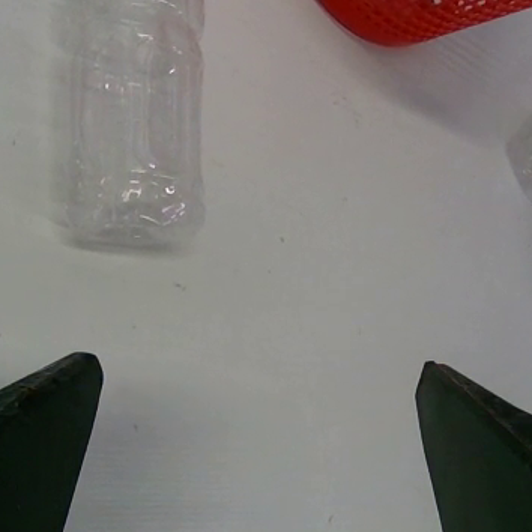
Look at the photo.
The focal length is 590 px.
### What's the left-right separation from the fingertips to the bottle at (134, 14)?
7.3cm to the left or so.

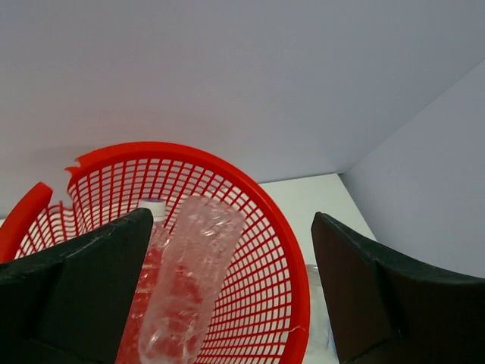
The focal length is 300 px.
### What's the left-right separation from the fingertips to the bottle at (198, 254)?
4.3cm to the left or so.

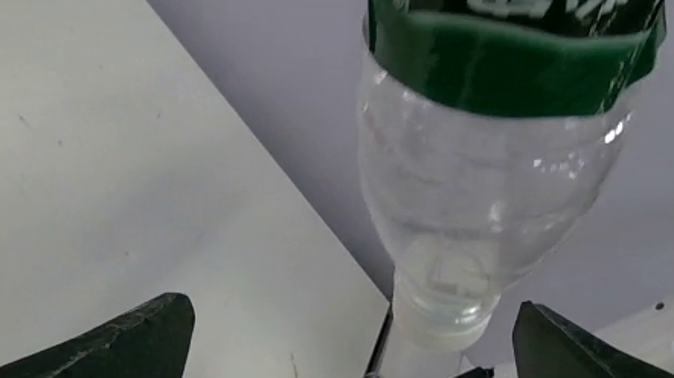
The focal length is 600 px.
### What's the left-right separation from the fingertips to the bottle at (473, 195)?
2.6cm to the right or so.

